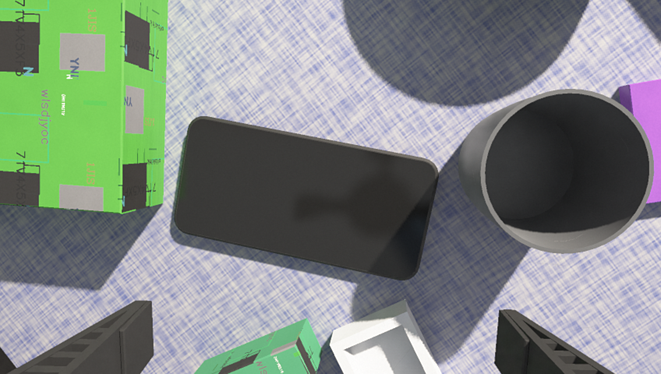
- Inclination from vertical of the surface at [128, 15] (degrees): 1
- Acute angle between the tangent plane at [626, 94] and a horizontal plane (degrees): 88
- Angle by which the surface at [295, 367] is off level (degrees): 0
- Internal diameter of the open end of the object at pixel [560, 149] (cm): 6.4
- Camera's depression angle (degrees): 82
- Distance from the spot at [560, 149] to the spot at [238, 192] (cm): 18.1
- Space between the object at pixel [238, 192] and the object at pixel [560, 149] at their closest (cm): 1.1
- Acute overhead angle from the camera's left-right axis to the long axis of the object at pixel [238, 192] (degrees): 11
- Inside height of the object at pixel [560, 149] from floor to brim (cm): 6.8
